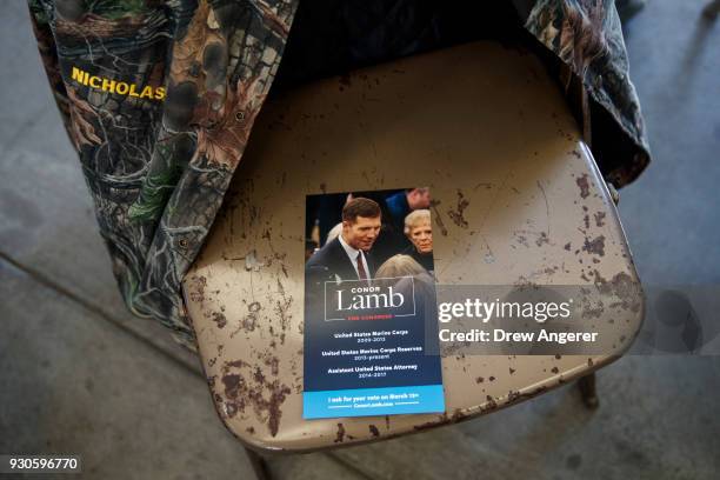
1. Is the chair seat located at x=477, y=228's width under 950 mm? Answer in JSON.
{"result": true}
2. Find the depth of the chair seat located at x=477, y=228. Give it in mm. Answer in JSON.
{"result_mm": 800}
